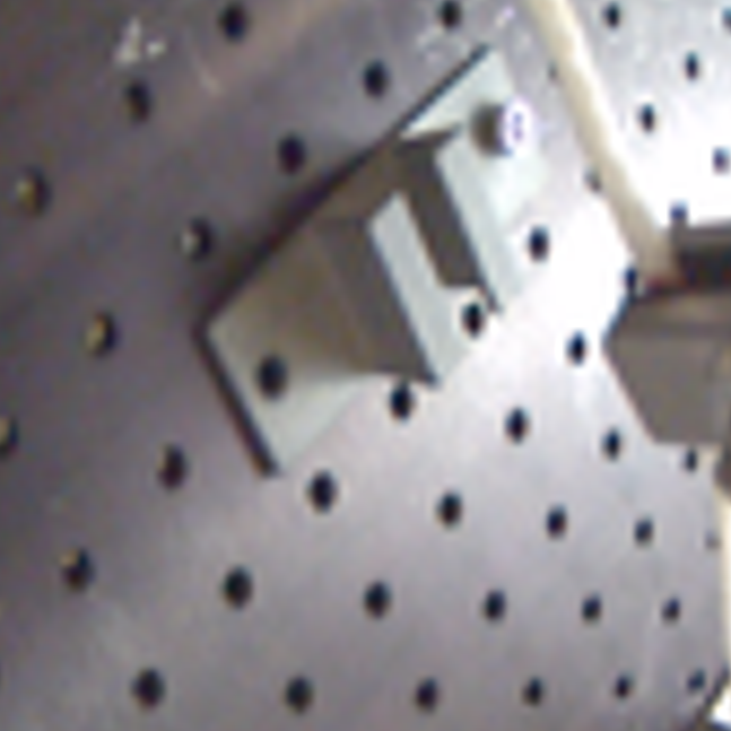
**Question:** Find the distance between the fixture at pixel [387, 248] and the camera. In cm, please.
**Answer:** 17.1 cm.

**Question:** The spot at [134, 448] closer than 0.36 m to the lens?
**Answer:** Yes.

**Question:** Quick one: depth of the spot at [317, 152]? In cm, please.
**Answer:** 19.4 cm.

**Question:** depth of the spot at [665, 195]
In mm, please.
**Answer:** 250 mm.

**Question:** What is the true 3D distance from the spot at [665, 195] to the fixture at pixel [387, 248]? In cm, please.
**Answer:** 11.5 cm.

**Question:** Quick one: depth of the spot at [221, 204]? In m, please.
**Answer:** 0.184 m.

